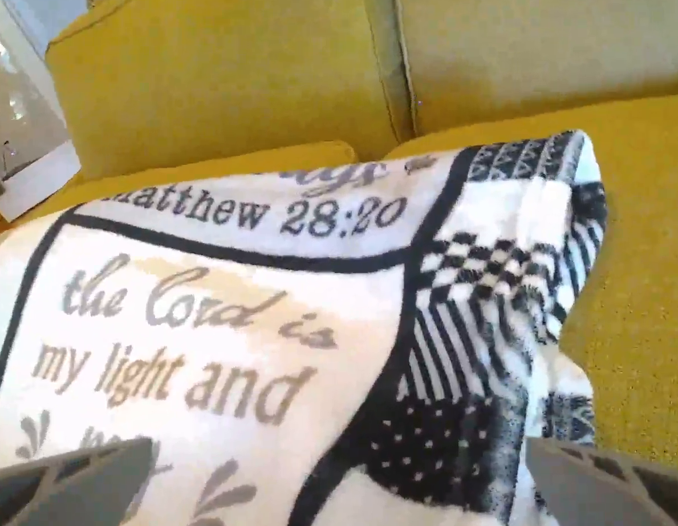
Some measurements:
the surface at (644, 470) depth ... 8 cm
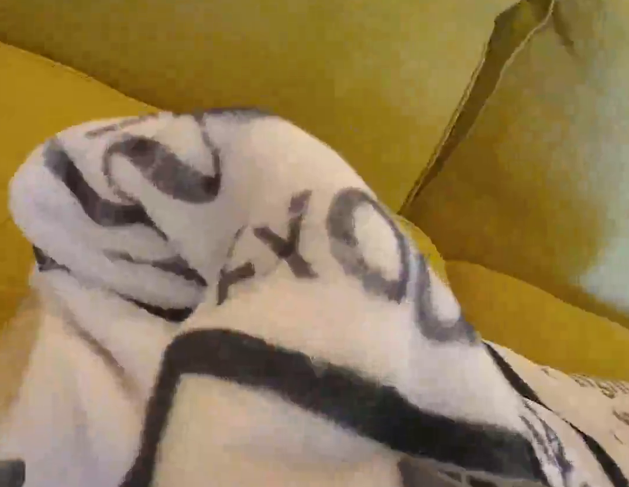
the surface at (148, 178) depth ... 14 cm
